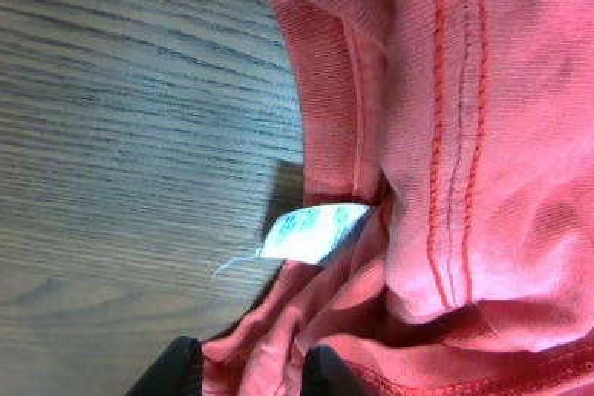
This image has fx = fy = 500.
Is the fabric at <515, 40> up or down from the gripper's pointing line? Up
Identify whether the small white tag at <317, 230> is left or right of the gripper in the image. Right
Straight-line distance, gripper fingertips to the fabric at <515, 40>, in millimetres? Around 79mm
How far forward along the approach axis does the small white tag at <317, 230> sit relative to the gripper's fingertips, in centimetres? Around 6cm
